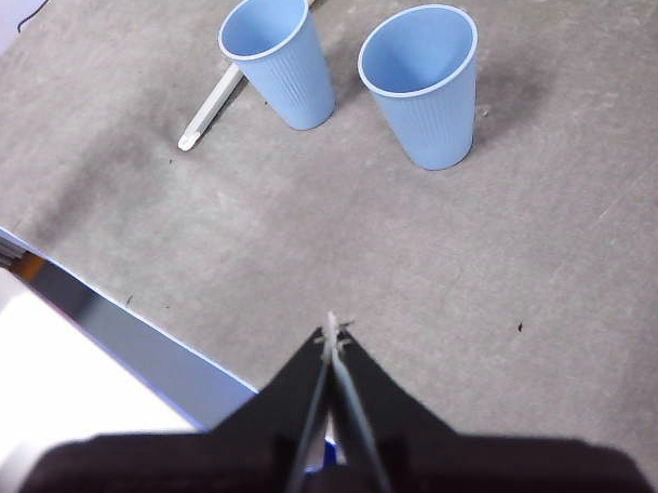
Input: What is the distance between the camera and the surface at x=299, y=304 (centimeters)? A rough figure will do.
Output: Approximately 41 cm.
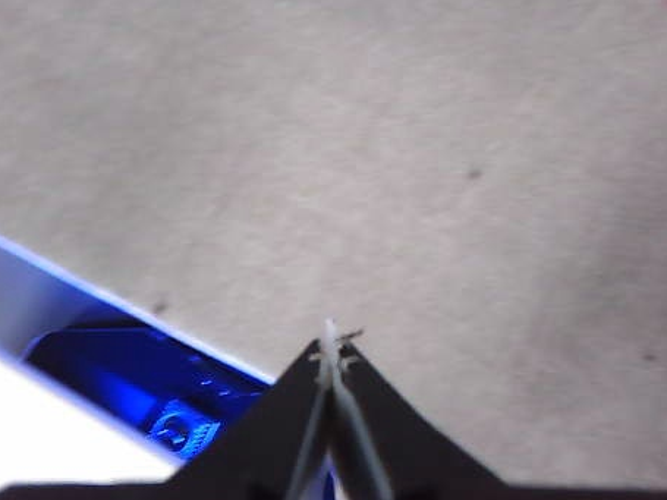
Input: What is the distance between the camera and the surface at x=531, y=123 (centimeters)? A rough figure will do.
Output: Approximately 32 cm.
